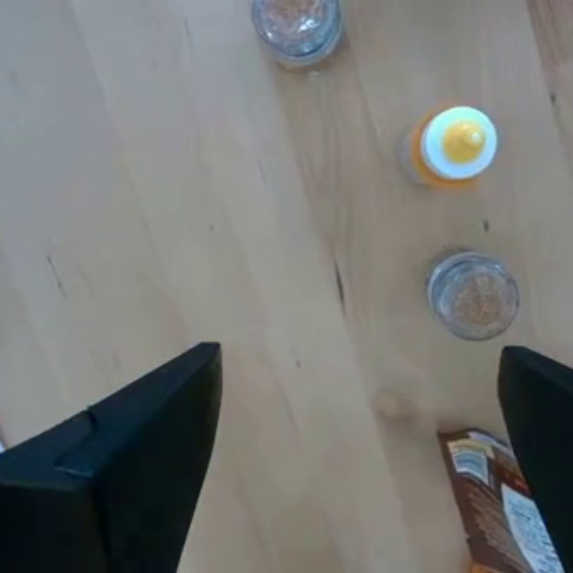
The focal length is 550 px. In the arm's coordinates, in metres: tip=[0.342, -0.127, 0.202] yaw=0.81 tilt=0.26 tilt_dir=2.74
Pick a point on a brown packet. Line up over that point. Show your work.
Brown packet: at (500, 509)
Spot straight below the gripper: (361, 267)
Gap right in the picture ~ 0.068 m
Gap up in the picture ~ -0.111 m
Picture right, in the arm's axes = (cos(yaw), sin(yaw)) = (cos(0.81), sin(0.81)) = (0.689, 0.724)
Picture up, in the arm's axes = (-sin(yaw), cos(yaw)) = (-0.724, 0.689)
Move = gap right * picture right + gap up * picture up = 0.068 * (0.689, 0.724) + (-0.111) * (-0.724, 0.689) = (0.127, -0.027) m
Target = tip + move = (0.342, -0.127) + (0.127, -0.027) = (0.469, -0.154) m
Length of the move = sqrt(0.127**2 + (-0.027)**2) = 0.130 m
Lined up already (within 0.02 m)? 0.130 >= 0.02, so no
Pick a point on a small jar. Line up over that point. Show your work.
Small jar: at (473, 295)
Spot straight below the gripper: (361, 267)
Gap right in the picture ~ 0.052 m
Gap up in the picture ~ -0.007 m
Picture right, in the arm's axes = (cos(yaw), sin(yaw)) = (cos(0.81), sin(0.81)) = (0.689, 0.724)
Picture up, in the arm's axes = (-sin(yaw), cos(yaw)) = (-0.724, 0.689)
Move = gap right * picture right + gap up * picture up = 0.052 * (0.689, 0.724) + (-0.007) * (-0.724, 0.689) = (0.041, 0.033) m
Target = tip + move = (0.342, -0.127) + (0.041, 0.033) = (0.383, -0.094) m
Length of the move = sqrt(0.041**2 + 0.033**2) = 0.053 m
Lined up already (within 0.02 m)? 0.053 >= 0.02, so no
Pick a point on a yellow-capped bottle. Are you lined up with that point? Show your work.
Yellow-capped bottle: at (454, 145)
Spot straight below the gripper: (361, 267)
Gap right in the picture ~ 0.035 m
Gap up in the picture ~ 0.056 m
Picture right, in the arm's axes = (cos(yaw), sin(yaw)) = (cos(0.81), sin(0.81)) = (0.689, 0.724)
Picture up, in the arm's axes = (-sin(yaw), cos(yaw)) = (-0.724, 0.689)
Move = gap right * picture right + gap up * picture up = 0.035 * (0.689, 0.724) + 0.056 * (-0.724, 0.689) = (-0.016, 0.064) m
Target = tip + move = (0.342, -0.127) + (-0.016, 0.064) = (0.326, -0.063) m
Length of the move = sqrt((-0.016)**2 + 0.064**2) = 0.066 m
Lined up (within 0.02 m)? 0.066 >= 0.02, so no
